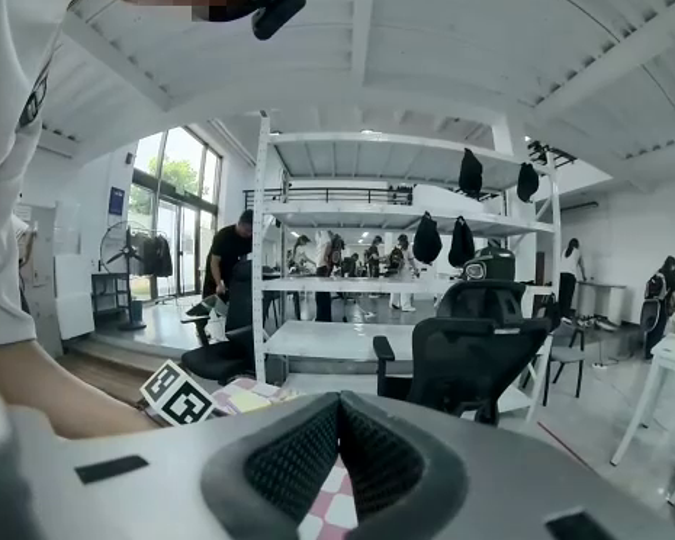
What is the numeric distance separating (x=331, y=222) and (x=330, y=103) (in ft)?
3.598

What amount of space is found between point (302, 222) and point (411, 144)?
2.832 feet

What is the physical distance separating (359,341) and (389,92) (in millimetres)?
2044

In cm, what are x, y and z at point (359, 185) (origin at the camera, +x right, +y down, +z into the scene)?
(66.2, -262.4, 655.4)

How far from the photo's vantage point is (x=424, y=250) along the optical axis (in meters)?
1.091

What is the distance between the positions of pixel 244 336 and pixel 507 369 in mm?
1341

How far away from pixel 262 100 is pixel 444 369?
2.364m

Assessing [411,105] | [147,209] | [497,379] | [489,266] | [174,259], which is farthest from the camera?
[174,259]

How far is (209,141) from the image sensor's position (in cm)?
530.8

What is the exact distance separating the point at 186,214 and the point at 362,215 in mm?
5568

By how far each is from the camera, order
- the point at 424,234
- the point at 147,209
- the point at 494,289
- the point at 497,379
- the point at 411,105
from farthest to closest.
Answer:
the point at 147,209
the point at 411,105
the point at 424,234
the point at 497,379
the point at 494,289

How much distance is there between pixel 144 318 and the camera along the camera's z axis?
9.078 feet

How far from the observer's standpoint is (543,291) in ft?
3.628

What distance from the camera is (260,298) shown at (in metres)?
1.141

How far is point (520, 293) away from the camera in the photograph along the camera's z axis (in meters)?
0.595

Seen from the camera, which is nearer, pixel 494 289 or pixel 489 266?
pixel 494 289

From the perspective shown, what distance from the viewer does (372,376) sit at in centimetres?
170.1

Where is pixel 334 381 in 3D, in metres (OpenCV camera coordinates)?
(-0.025, 0.893, 1.629)

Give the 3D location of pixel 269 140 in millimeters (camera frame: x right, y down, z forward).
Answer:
(-381, -734, 1122)

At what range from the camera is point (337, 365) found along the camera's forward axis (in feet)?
5.723

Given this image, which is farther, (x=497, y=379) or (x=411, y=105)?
(x=411, y=105)

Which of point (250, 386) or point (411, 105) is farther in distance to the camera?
point (411, 105)

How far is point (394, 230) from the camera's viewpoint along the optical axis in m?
1.666
